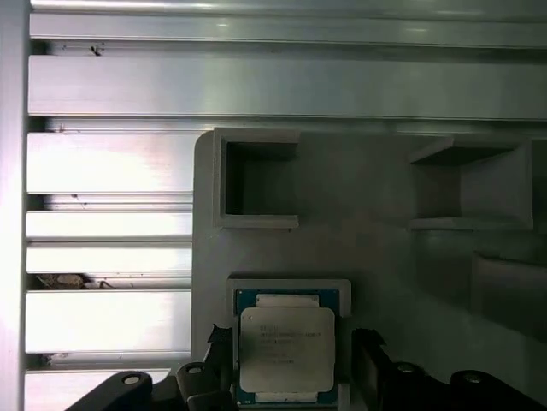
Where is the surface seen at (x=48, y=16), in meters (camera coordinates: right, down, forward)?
(-0.115, -0.099, 0.171)

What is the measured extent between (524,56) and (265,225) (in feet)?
0.573

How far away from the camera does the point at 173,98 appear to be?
17.3 centimetres

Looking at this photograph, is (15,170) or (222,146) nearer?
(222,146)

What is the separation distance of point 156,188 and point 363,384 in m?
0.129

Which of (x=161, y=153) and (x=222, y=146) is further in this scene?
(x=161, y=153)

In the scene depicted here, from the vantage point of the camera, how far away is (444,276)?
170mm

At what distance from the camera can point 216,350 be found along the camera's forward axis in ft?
0.415

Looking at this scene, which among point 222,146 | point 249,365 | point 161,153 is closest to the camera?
point 222,146

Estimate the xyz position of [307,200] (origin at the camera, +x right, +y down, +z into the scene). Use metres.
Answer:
(0.017, -0.005, 0.168)

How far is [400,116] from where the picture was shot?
0.583 feet

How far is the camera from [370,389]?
0.121 meters

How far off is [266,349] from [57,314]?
0.107m

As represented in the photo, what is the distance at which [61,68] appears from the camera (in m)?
0.171

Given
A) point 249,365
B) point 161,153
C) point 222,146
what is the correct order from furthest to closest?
point 161,153
point 249,365
point 222,146

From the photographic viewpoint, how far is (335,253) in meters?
0.168

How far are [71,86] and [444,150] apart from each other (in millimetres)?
181

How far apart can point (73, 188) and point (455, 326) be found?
0.206m

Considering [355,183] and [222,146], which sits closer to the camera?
[222,146]

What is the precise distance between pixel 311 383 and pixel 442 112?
15.1cm

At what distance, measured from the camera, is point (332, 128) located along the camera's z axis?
178mm

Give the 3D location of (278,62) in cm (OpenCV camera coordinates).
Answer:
(0.3, -7.7, 17.6)

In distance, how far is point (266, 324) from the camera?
15.2cm
